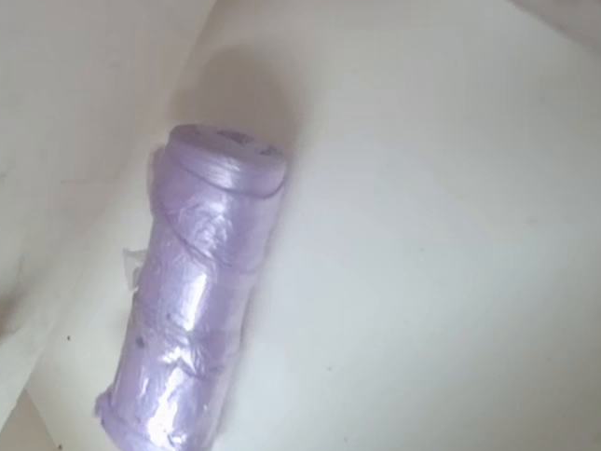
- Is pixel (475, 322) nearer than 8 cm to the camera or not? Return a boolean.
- false
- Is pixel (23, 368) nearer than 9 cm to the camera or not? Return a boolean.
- false
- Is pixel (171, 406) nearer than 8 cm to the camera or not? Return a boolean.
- false
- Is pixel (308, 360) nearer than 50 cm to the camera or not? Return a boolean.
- true
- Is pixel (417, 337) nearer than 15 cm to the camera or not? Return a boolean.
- false
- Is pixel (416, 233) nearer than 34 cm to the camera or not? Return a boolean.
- true
